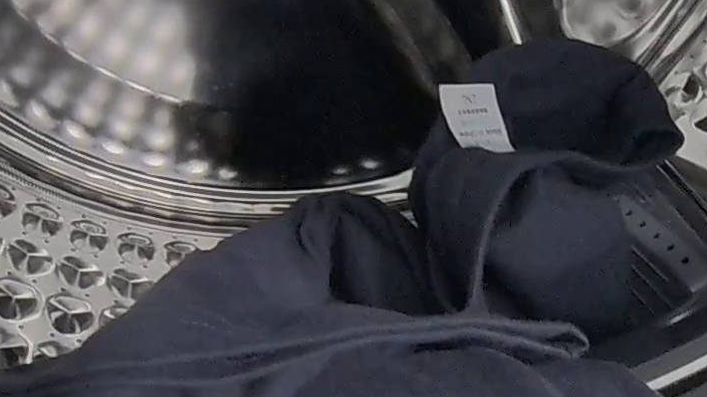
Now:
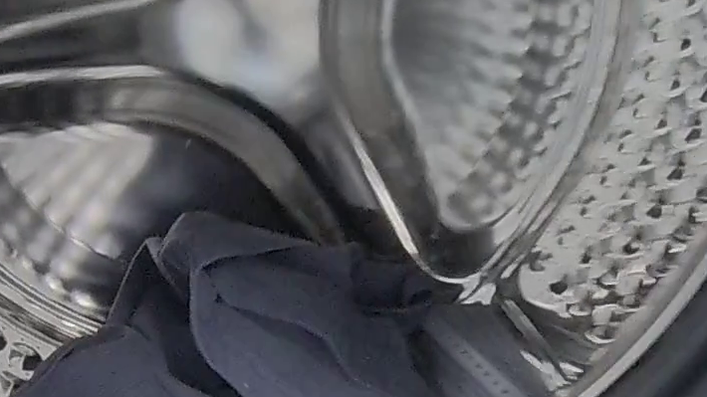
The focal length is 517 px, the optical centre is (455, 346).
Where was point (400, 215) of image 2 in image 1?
[523, 17]
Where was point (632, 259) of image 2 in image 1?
out of view
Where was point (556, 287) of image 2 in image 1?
out of view
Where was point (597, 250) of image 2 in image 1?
out of view
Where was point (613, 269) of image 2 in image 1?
out of view
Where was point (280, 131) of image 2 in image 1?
out of view
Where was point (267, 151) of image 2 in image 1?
out of view
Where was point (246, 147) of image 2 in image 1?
out of view
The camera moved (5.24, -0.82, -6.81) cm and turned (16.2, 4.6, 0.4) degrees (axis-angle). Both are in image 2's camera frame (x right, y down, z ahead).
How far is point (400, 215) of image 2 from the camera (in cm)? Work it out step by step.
Match in image 1: (523, 17)
Lens distortion: too large to triangulate
Depth ≈ 36.0 cm
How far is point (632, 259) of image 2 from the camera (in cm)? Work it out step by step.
Match in image 1: out of view, so can't triangulate
Depth ≈ 32.3 cm
